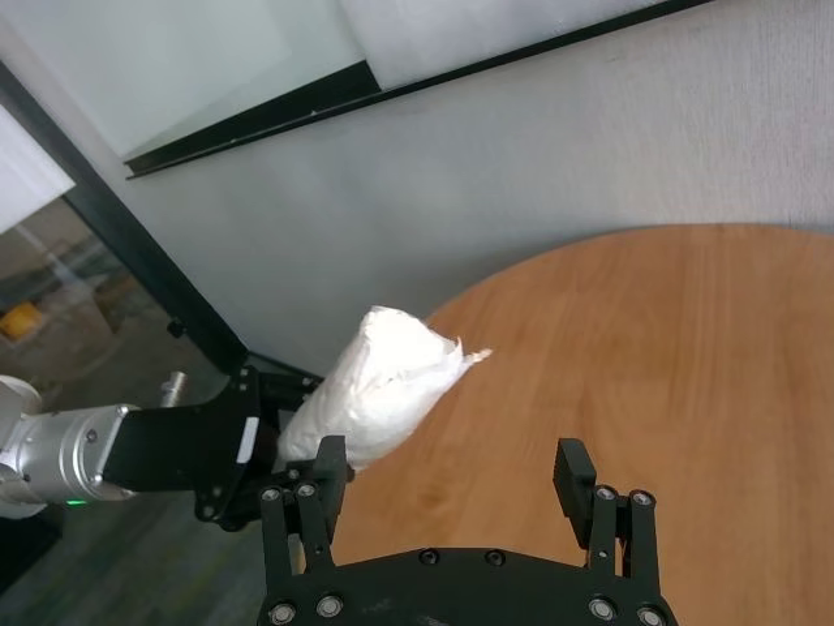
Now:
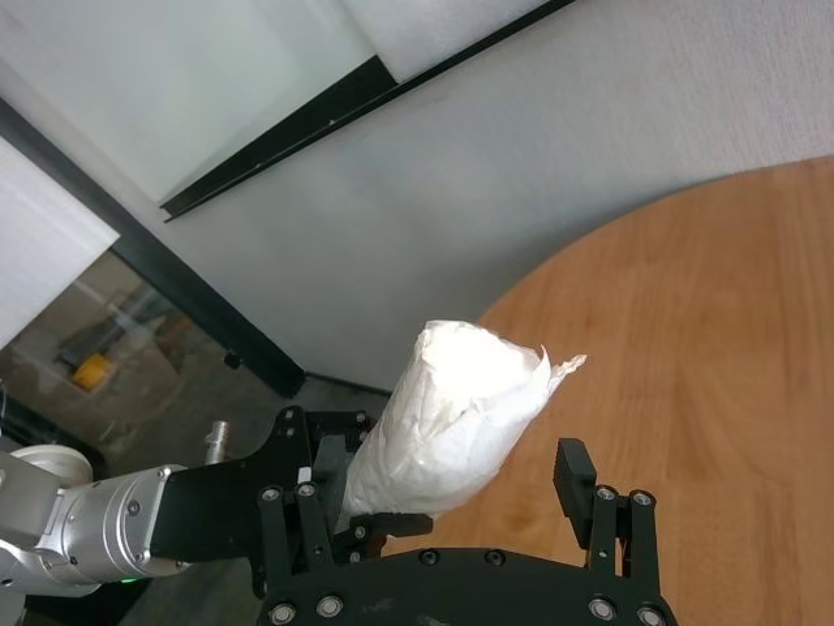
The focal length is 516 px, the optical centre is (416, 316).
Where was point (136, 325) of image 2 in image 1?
[75, 279]
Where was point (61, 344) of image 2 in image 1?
out of view
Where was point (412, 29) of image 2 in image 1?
[402, 44]
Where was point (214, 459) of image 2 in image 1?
[169, 404]
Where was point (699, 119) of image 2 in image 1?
[639, 172]
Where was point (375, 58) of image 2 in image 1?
[364, 62]
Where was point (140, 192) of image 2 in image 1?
[105, 144]
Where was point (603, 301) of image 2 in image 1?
[535, 319]
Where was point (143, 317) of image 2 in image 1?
[85, 272]
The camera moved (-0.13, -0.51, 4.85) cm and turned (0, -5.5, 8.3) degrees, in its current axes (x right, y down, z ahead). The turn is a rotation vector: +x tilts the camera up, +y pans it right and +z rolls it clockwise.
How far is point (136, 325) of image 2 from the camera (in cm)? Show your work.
In image 1: (75, 279)
Lens distortion: small
Corrected for the turn = (75, 279) rotated by (0, 5.5, -8.3) degrees = (140, 324)
Parallax in x = 140 - 136 = 4 px, too small to triangulate
Estimated depth: about 367.4 cm
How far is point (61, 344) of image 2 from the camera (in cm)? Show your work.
In image 1: out of view, so can't triangulate
Estimated depth: about 338.7 cm
